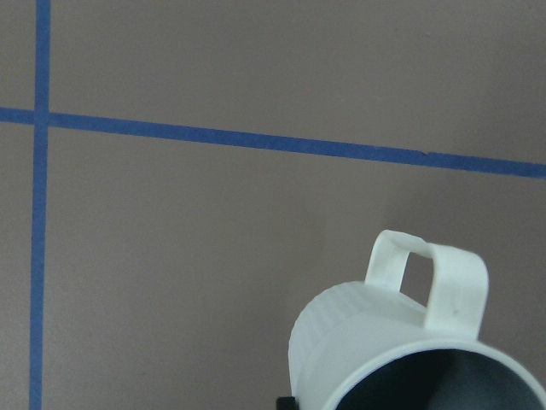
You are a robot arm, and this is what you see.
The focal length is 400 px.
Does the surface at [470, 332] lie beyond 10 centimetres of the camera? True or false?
true
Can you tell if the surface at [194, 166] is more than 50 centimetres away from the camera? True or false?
false
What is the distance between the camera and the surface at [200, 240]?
28.5 centimetres
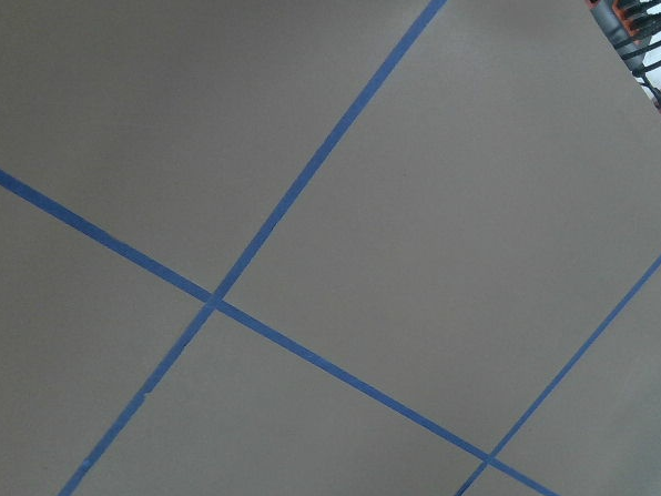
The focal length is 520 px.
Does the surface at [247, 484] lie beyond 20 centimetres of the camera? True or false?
true
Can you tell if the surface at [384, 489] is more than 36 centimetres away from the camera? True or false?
true
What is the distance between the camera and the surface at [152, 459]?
47.0 centimetres
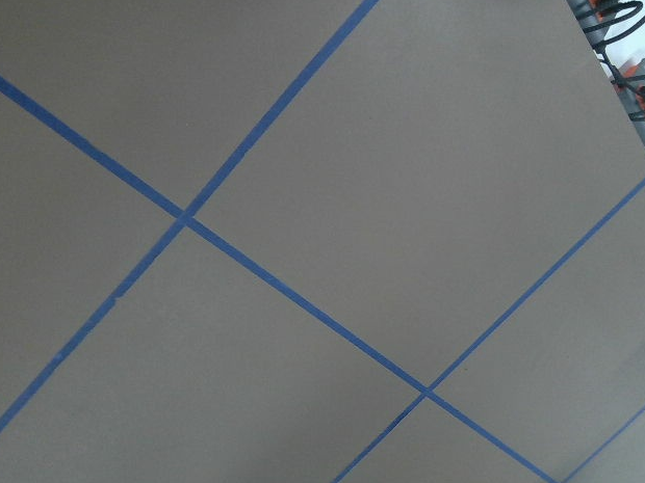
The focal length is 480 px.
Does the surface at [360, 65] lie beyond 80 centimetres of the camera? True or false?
false
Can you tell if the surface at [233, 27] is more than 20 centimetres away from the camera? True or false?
true
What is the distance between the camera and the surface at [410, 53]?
44.9 centimetres
